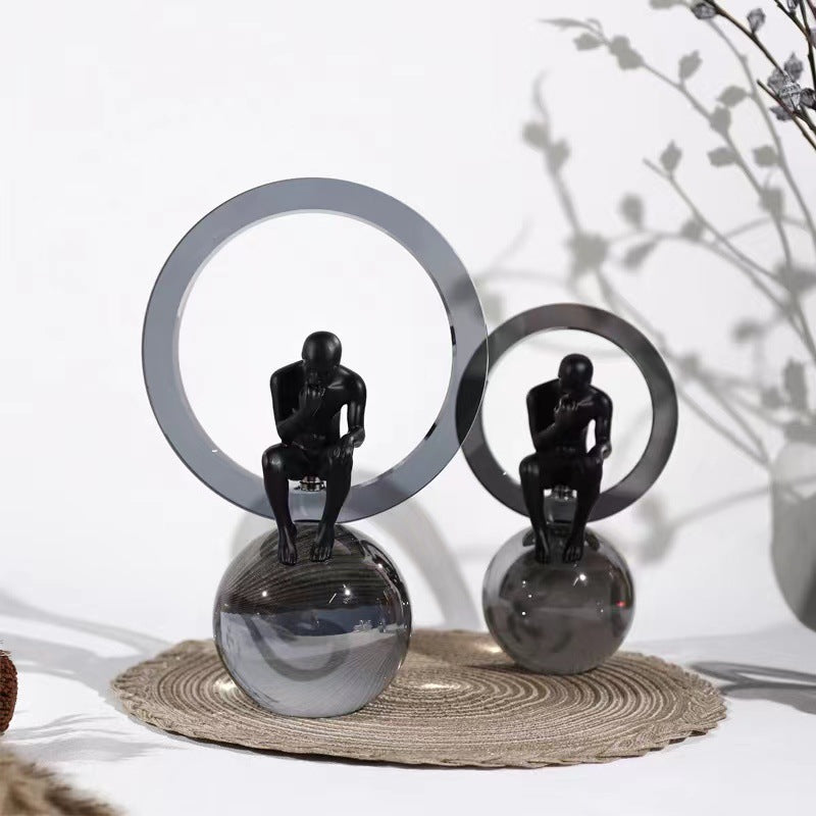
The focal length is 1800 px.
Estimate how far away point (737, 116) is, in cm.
141.5
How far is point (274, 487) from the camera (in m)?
1.043
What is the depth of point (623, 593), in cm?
115.9
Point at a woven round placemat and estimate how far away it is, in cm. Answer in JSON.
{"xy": [440, 706], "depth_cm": 109.5}
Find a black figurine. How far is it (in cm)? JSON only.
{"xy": [313, 438], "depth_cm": 105.6}
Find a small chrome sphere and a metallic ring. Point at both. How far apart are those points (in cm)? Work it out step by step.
Small chrome sphere: pixel (313, 623), depth ~ 102.3 cm
Metallic ring: pixel (371, 215), depth ~ 112.1 cm
Gap across the image ~ 24.5 cm
Depth gap = 112.1 - 102.3 = 9.8 cm
Straight-line distance = sqrt(gap across the image**2 + depth gap**2) = sqrt(24.5**2 + 9.8**2) = 26.4 cm
